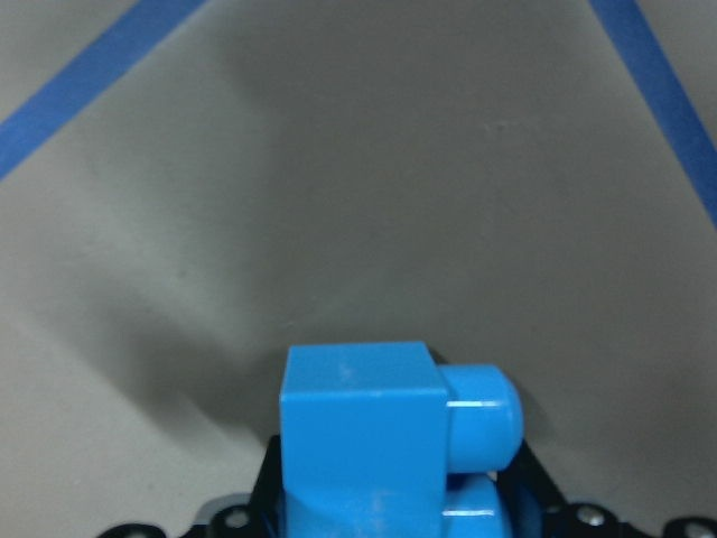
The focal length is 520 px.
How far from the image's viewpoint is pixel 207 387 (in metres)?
0.161

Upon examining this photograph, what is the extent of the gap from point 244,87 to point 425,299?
79 millimetres

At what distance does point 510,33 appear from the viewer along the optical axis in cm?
14.0

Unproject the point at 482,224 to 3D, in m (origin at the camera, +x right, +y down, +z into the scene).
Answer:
(0.035, -0.013, 0.152)

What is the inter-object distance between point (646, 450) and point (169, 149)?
178mm

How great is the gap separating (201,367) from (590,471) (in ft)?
0.436

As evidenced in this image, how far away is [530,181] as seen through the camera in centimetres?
15.0

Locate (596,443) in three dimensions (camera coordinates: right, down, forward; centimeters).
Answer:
(7.7, 5.8, 17.2)

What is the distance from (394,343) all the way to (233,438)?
0.063 metres

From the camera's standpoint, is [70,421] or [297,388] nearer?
[297,388]

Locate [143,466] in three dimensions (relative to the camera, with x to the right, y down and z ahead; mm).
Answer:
(-71, 64, 168)

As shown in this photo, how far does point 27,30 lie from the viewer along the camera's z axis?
134mm

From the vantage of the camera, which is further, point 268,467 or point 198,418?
point 198,418

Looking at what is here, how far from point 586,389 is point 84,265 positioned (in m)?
0.159

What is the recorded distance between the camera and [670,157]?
0.490ft

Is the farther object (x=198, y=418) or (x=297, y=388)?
(x=198, y=418)

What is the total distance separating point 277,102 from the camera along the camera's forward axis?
141 millimetres

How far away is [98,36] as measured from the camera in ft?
0.444

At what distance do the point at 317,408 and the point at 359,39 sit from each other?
0.314 feet

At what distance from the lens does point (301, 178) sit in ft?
0.481

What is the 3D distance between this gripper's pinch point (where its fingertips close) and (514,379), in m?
0.043

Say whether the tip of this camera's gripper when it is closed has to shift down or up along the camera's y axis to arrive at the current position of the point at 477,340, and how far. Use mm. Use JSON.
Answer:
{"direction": "up", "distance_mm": 36}

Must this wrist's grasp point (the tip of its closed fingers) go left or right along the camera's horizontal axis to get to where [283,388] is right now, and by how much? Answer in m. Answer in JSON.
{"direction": "left", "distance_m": 0.031}

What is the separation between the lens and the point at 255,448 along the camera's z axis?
0.167m

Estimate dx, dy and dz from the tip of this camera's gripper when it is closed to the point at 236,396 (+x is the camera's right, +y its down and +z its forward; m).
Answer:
(-0.051, -0.018, 0.002)

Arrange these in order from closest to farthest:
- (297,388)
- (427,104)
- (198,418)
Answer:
1. (297,388)
2. (427,104)
3. (198,418)

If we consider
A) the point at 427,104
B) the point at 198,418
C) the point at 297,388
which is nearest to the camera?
the point at 297,388
